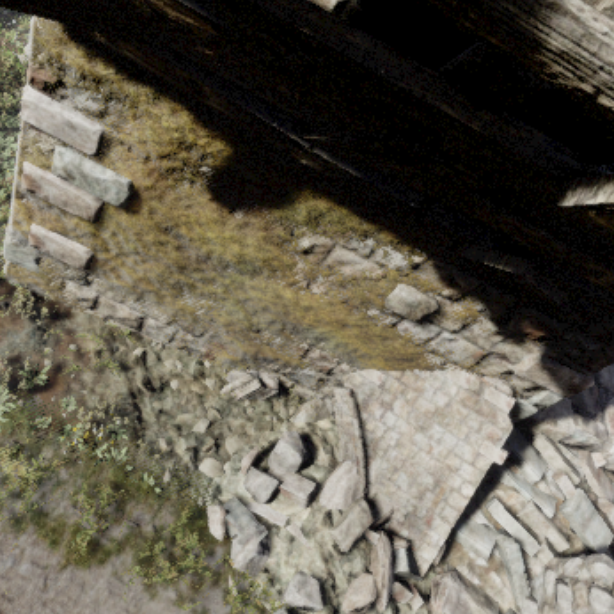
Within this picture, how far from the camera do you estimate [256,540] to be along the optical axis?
6.18m

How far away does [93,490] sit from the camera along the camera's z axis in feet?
20.0

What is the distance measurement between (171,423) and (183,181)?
119 inches

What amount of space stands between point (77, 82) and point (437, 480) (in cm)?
534

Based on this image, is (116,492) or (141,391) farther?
(141,391)

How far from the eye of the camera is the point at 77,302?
695 centimetres

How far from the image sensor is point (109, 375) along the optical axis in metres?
6.82

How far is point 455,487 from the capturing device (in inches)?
255

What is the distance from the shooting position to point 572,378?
584 centimetres

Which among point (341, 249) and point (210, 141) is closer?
point (210, 141)

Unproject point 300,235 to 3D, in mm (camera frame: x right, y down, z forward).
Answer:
(-49, -683, 5162)

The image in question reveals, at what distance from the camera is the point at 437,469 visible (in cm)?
651

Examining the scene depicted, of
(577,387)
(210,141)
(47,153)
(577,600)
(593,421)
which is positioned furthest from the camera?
(593,421)

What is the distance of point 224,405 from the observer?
7.13 metres

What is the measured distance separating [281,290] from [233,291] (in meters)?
0.55

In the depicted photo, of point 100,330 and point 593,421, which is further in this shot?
point 593,421

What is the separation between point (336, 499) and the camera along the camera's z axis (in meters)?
6.57

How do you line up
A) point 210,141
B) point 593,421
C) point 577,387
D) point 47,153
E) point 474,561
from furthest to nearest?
1. point 593,421
2. point 474,561
3. point 577,387
4. point 47,153
5. point 210,141

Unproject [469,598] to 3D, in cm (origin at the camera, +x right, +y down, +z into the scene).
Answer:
(180, 311, 673)

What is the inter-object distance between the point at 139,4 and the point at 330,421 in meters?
5.67

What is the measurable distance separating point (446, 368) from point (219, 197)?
3.08 meters

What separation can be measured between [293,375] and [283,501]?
138 centimetres

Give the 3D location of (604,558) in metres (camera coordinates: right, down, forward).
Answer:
(3.15, 2.58, 6.35)
